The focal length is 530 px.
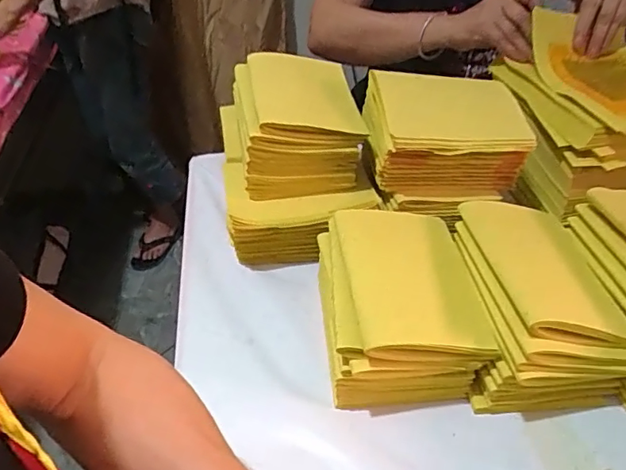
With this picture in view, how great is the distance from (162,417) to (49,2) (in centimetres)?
137.6

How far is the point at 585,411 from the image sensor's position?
0.46 m

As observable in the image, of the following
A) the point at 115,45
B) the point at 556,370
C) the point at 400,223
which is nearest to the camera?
the point at 556,370

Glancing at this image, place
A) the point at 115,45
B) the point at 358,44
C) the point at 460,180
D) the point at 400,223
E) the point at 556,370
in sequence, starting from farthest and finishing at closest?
1. the point at 115,45
2. the point at 358,44
3. the point at 460,180
4. the point at 400,223
5. the point at 556,370

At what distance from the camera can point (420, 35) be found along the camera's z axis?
78.3 centimetres

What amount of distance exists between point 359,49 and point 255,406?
61.2cm

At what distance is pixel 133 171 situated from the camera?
5.915 ft

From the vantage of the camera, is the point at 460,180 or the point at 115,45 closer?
the point at 460,180

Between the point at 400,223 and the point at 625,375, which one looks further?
the point at 400,223

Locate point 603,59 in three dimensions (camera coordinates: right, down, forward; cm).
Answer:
(37.3, -22.6, 67.4)

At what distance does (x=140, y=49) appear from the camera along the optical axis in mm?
1426

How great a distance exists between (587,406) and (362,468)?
0.21 meters

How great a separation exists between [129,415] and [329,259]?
9.34 inches

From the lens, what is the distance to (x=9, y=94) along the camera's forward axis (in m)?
1.23

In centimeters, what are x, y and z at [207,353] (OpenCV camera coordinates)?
(-10.3, 11.6, 51.2)

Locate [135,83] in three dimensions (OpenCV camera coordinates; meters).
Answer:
(-0.521, -0.443, 1.540)

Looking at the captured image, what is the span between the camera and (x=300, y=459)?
1.407ft

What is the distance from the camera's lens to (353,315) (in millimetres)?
434

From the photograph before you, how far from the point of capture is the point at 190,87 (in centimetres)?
185.6

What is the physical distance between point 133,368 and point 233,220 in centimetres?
24.9

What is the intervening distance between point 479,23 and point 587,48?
14.3 centimetres

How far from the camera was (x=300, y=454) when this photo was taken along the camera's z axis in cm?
43.2

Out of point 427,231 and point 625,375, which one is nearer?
point 625,375
